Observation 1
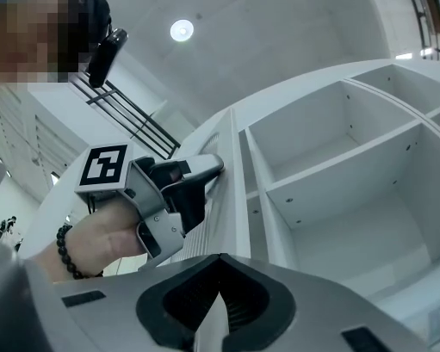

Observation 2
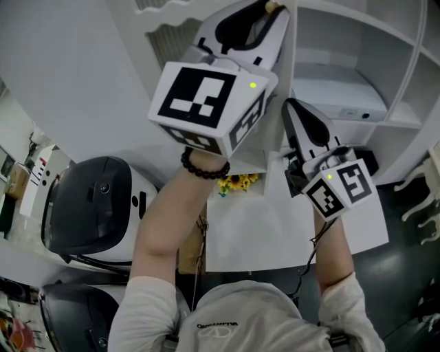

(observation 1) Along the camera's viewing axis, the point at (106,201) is 0.116m out.
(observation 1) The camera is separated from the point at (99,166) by 0.112m.
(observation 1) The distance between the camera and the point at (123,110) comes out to 1.772m.
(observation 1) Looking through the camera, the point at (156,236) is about 0.118m away.
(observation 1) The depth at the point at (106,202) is 0.115m.
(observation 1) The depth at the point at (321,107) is 0.385m.
